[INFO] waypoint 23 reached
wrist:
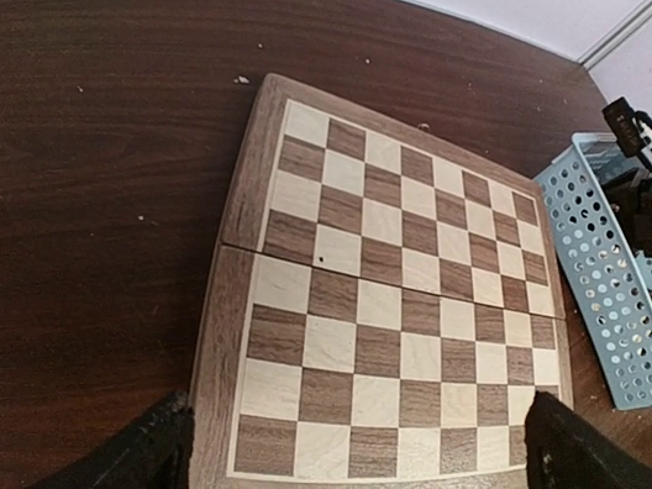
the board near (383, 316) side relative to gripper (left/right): right
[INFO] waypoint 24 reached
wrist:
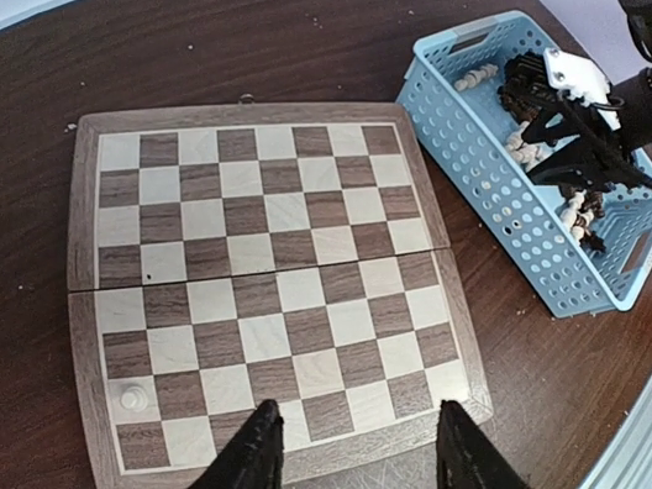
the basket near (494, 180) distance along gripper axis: 0.258 m
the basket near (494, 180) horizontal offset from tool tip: 0.113 m to the right
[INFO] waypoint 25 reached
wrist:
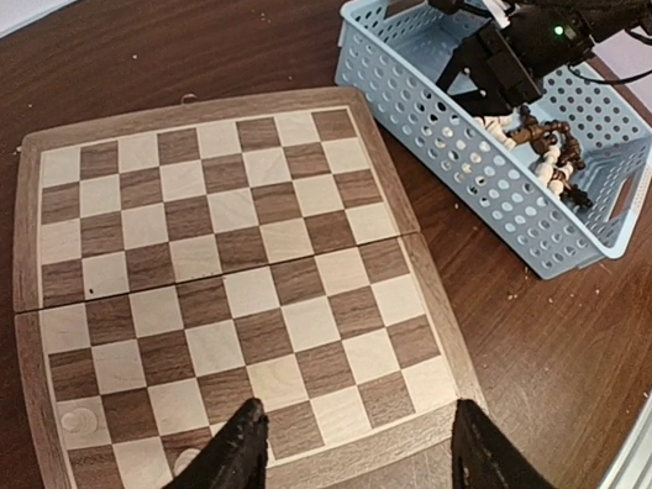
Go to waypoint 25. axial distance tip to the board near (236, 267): 0.151 m
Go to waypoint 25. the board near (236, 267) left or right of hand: left
